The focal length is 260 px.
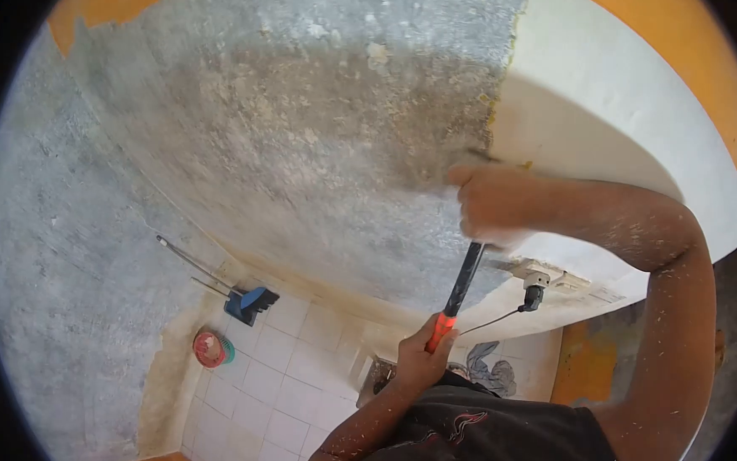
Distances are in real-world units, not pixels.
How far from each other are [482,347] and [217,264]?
6.758 ft

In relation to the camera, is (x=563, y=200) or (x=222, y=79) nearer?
(x=563, y=200)

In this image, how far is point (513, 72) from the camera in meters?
0.16

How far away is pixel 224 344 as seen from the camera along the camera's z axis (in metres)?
1.59

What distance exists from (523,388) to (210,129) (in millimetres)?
2435

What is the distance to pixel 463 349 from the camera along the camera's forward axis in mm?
1704

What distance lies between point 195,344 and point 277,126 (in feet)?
5.96

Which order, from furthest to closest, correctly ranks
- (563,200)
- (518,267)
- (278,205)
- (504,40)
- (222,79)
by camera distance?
(278,205) → (518,267) → (222,79) → (563,200) → (504,40)

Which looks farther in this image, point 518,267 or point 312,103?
point 518,267

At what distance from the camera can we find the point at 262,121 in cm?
33.6

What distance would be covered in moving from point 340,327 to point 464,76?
181.5 centimetres

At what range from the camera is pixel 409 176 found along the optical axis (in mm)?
341

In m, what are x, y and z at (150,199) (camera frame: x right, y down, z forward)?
(-1.069, -0.160, 0.929)

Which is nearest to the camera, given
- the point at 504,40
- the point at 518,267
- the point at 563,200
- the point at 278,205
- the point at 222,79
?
the point at 504,40

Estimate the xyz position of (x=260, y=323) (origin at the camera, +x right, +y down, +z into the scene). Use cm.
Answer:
(-82.4, 69.7, 175.2)

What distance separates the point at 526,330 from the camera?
0.75 m

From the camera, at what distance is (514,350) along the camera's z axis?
1.62 metres

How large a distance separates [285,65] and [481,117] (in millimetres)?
216

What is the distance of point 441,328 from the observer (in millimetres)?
328

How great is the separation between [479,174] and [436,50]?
0.420 ft

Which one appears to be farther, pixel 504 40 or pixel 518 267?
pixel 518 267

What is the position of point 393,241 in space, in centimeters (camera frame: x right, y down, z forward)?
(5.1, 2.3, 53.7)

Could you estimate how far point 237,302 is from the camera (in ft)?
5.79
